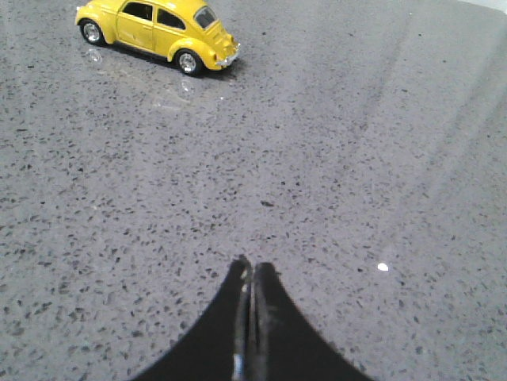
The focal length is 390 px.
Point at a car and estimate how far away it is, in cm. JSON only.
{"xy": [158, 32], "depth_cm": 25.2}
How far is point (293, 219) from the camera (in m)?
0.177
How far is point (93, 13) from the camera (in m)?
0.258
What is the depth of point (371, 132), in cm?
24.6
